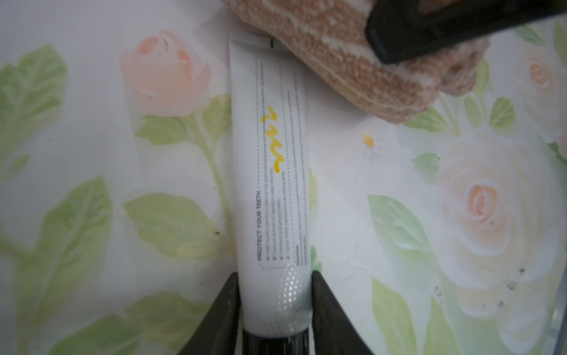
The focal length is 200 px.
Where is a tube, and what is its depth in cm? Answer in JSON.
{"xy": [270, 168], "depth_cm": 9.9}
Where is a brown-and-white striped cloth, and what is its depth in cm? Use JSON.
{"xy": [319, 27], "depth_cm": 7.7}
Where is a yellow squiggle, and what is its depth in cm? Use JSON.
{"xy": [272, 132], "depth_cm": 10.5}
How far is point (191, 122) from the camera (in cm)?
10.5
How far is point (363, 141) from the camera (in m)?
0.128
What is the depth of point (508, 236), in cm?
13.9
